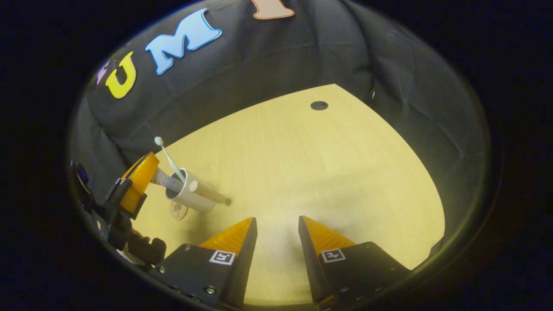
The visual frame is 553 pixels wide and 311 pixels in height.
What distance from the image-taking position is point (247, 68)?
0.412m

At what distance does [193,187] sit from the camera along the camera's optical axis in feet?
0.628

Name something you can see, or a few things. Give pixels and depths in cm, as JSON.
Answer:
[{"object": "black cloth wall", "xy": [268, 60], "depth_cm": 40.3}, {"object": "white toothpaste tube", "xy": [165, 181], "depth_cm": 18.9}, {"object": "wooden peg handle", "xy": [207, 193], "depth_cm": 21.0}, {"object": "slim white toothbrush", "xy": [174, 166], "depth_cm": 21.6}]

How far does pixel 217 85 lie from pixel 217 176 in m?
0.410

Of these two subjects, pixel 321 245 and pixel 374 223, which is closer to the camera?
pixel 321 245

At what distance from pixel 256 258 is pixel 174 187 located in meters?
0.218

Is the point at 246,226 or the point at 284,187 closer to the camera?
the point at 246,226

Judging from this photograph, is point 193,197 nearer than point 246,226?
No

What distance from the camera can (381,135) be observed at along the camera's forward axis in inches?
10.38

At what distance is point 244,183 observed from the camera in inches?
11.70

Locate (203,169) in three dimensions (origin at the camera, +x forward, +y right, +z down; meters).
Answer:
(0.366, -0.217, 0.035)

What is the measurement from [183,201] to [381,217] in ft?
1.187

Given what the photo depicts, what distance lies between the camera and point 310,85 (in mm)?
527

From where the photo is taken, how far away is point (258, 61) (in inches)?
15.68

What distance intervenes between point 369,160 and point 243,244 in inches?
10.90

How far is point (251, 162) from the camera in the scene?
32.9 cm

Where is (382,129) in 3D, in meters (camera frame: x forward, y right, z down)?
(0.273, 0.269, -0.087)

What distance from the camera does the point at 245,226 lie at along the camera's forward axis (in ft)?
0.390
